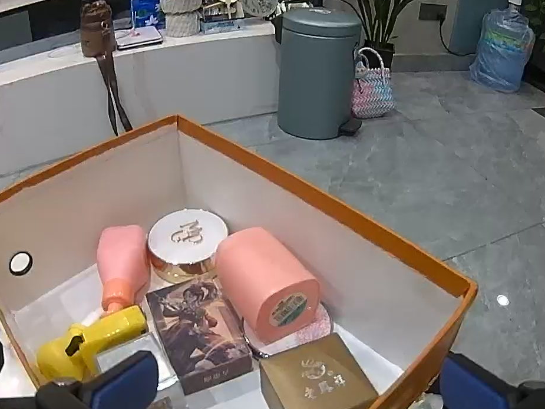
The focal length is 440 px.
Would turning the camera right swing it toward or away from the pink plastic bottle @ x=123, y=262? Away from
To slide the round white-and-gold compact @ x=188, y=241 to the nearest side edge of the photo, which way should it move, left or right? Left
